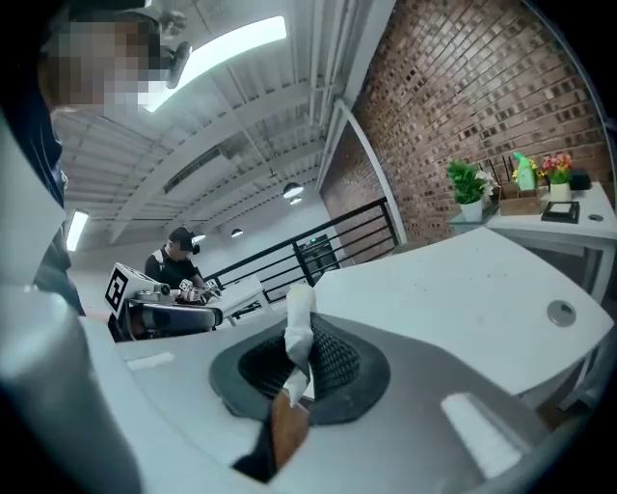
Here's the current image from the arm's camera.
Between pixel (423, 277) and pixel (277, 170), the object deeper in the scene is pixel (277, 170).
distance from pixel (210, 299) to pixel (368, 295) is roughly 1.59 m
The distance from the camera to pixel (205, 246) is 4.76 m.
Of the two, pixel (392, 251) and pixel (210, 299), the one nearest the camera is pixel (210, 299).
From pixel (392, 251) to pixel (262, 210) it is 4.23 m.
